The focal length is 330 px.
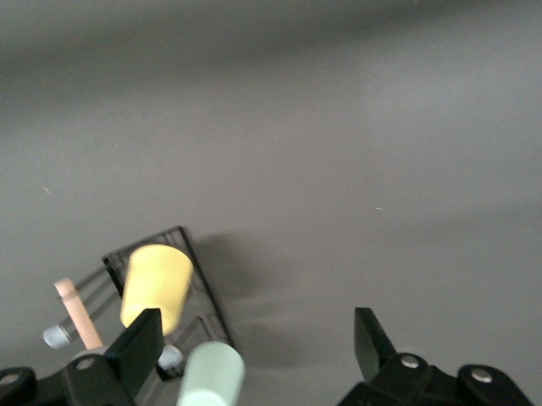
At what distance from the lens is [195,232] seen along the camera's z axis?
485 millimetres

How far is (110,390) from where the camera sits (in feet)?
0.28

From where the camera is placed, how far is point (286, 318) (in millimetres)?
505

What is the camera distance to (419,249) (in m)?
0.48

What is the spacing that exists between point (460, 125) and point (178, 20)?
40.4cm

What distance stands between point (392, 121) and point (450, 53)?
0.11m

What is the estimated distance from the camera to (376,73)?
43.4 cm

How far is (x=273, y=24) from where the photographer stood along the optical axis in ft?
1.40

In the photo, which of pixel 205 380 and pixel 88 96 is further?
pixel 88 96

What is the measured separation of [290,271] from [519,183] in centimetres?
34.6

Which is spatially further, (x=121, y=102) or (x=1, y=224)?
(x=1, y=224)

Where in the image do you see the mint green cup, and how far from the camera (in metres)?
(213, 375), 0.390 metres

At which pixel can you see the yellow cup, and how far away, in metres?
(158, 284), 0.362 metres

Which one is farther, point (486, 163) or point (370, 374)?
point (486, 163)

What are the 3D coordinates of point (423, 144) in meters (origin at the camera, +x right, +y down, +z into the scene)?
(0.207, -0.083, 0.448)

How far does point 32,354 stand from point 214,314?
1.034ft

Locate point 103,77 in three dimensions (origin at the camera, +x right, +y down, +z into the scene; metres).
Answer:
(-0.234, -0.175, 0.448)

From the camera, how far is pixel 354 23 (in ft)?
1.39

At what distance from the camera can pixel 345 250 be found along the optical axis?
48.1cm
